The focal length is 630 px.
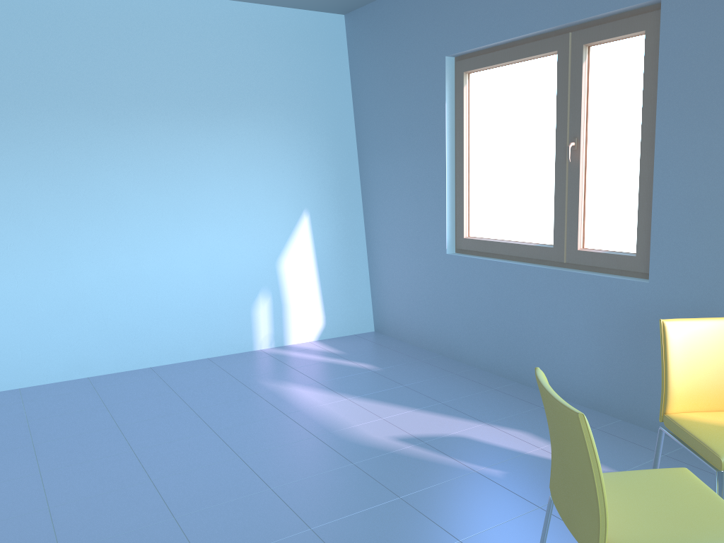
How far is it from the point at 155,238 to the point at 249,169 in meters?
0.85

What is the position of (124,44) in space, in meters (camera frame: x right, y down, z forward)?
(-1.55, -1.48, 4.09)

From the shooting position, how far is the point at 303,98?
4.76m

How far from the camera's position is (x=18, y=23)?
3.77m

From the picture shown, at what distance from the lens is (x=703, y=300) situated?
272 cm

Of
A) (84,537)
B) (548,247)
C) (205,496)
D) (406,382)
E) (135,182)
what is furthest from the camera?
(135,182)

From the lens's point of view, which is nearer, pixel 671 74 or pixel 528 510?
pixel 528 510

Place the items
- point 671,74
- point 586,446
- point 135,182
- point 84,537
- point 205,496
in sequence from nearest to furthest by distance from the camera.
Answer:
point 586,446 → point 84,537 → point 205,496 → point 671,74 → point 135,182

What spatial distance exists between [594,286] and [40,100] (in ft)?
11.1

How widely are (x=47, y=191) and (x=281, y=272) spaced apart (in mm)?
1629

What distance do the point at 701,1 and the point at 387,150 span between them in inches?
94.1

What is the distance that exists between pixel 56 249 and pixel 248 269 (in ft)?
4.10

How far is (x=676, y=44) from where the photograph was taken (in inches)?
107

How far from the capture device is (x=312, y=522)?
7.49ft

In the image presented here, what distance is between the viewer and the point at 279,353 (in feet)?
14.7

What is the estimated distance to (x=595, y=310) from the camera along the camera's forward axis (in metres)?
3.20

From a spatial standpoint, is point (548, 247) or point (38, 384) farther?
point (38, 384)

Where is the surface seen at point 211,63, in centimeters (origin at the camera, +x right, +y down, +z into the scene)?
(-105, -145, 439)

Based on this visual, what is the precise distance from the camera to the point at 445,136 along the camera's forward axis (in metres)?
4.07

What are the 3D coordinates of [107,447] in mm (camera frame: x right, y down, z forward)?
(-1208, 833, 2972)

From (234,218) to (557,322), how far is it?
91.4 inches

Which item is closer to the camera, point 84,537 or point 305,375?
point 84,537

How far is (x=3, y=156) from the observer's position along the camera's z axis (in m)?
3.72
